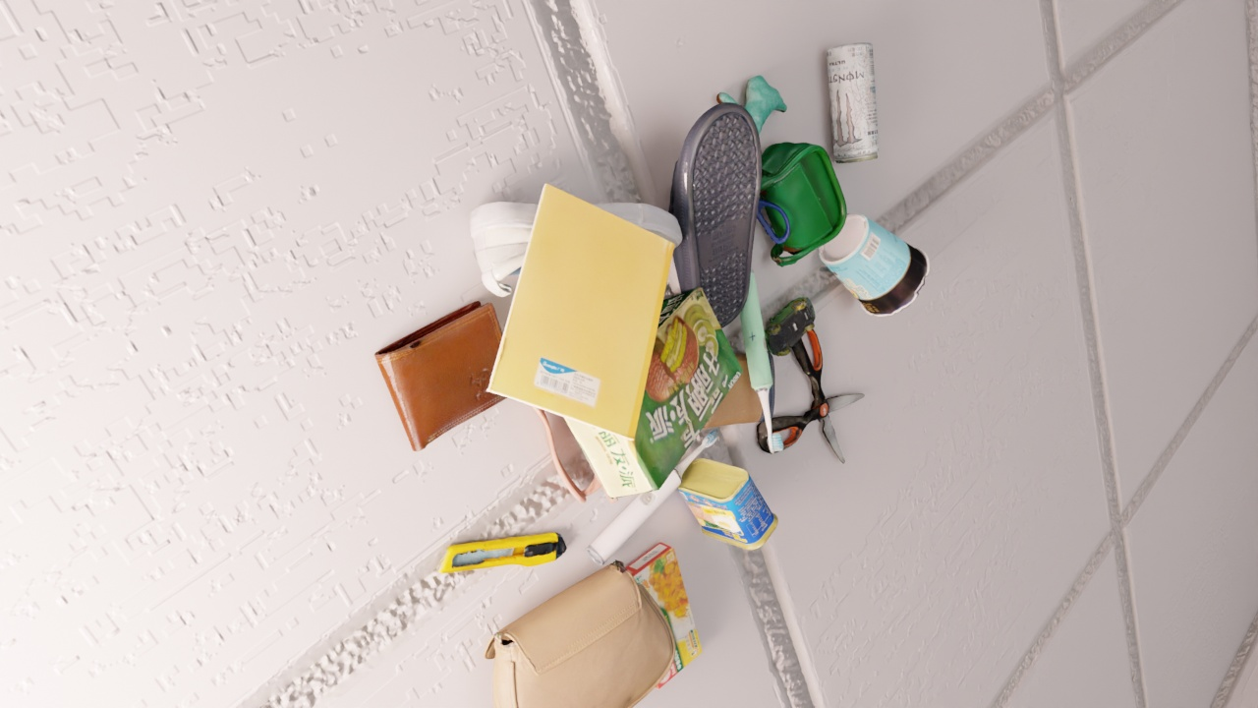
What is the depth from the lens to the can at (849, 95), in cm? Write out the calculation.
Edges: (848, 44), (856, 162)
Actual span parallel to the image plane ≈ 15.3 cm
Apparent span = √((856 - 848)² + (162 - 44)²) = 118 px
Focal length ≈ 900 px
Distance = focal length · actual span / apparent span = 900 · 15.3 / 118 = 116.7 cm
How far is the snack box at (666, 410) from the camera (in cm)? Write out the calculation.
Edges: (720, 325), (594, 474)
Actual span parallel to the image plane ≈ 20.3 cm
Apparent span = √((720 - 594)² + (474 - 325)²) = 195 px
Distance = focal length · actual span / apparent span = 900 · 20.3 / 195 = 93.7 cm
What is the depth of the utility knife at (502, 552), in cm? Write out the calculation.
Edges: (442, 560), (566, 546)
Actual span parallel to the image plane ≈ 12.8 cm
Apparent span = √((566 - 442)² + (560 - 546)²) = 125 px
Distance = focal length · actual span / apparent span = 900 · 12.8 / 125 = 92.2 cm
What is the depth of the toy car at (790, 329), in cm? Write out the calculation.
Edges: (767, 345), (812, 305)
Actual span parallel to the image plane ≈ 7.7 cm
Apparent span = √((812 - 767)² + (345 - 305)²) = 60 px
Distance = focal length · actual span / apparent span = 900 · 7.7 / 60 = 115.5 cm
